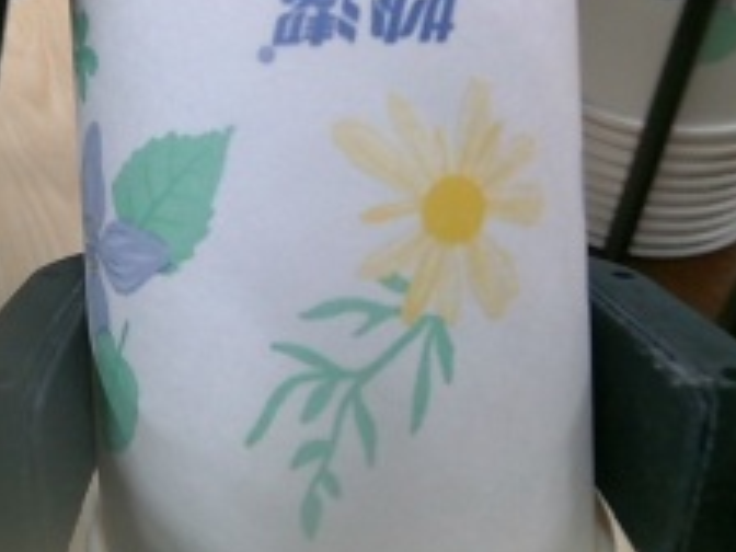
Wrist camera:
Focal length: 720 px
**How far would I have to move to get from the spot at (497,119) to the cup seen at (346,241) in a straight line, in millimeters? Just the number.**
15

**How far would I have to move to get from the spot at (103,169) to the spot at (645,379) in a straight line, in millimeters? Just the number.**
53

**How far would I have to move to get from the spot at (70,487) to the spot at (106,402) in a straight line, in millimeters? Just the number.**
9

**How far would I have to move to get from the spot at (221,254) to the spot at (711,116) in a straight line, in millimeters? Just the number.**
163

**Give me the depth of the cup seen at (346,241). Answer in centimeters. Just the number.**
5.4

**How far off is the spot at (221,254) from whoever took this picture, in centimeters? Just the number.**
5.5

